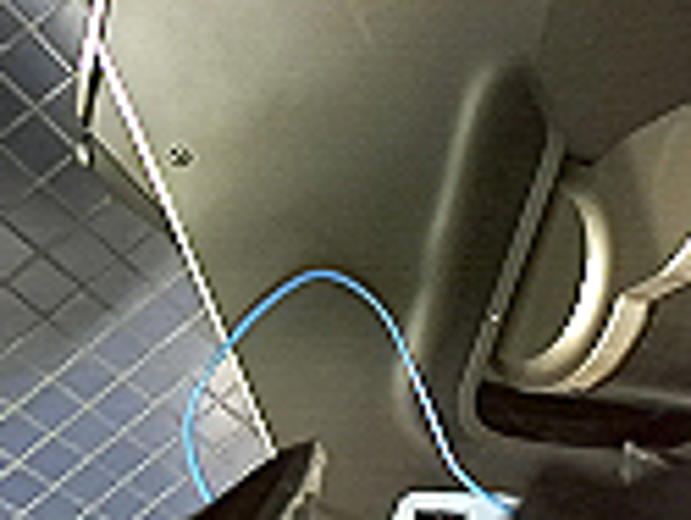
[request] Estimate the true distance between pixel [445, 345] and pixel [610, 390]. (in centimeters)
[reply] 9.0 cm
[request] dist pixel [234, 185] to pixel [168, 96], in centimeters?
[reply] 5.1 cm
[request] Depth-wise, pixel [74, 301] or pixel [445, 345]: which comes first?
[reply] pixel [445, 345]
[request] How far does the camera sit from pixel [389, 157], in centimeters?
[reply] 27.2 cm
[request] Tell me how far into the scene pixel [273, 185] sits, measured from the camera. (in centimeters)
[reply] 26.0 cm
